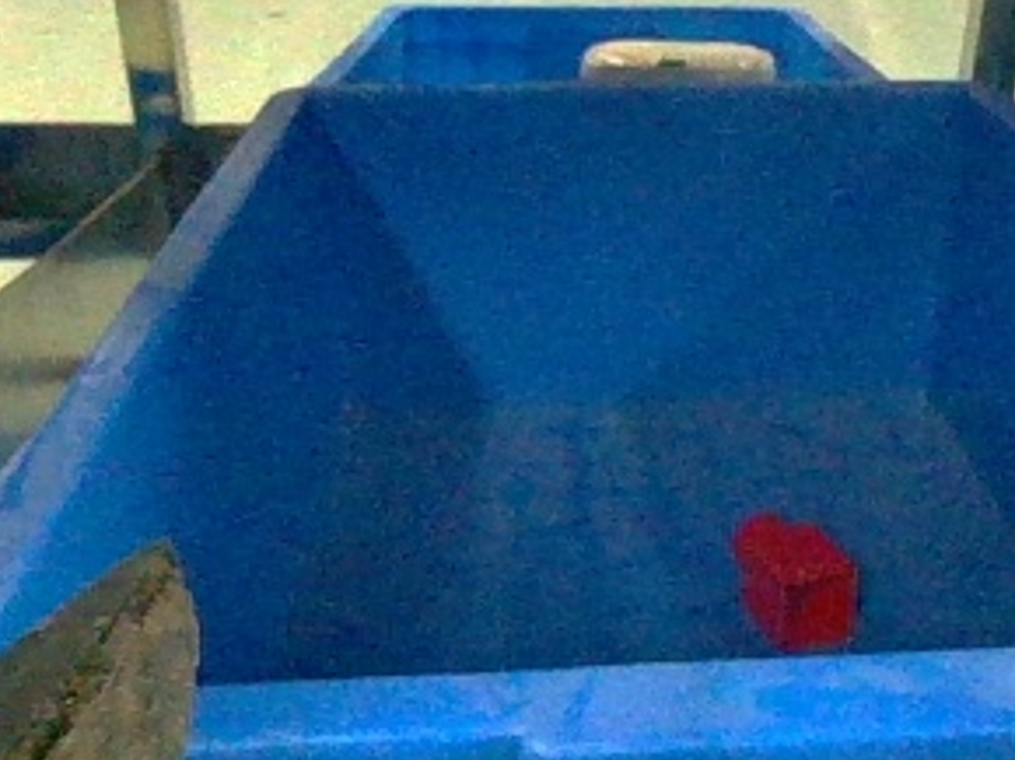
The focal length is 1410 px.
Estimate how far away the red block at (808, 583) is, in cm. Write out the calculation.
Physical span ≈ 4.6 cm
Endpoints: (743, 583), (859, 583)
Apparent span = 859 − 743 = 116 px
Depth = focal length × physical span ÷ apparent span = 1410 × 4.6 ÷ 116 = 55.9 cm
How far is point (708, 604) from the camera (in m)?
0.579
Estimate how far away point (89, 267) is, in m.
0.916
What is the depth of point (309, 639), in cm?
55.0
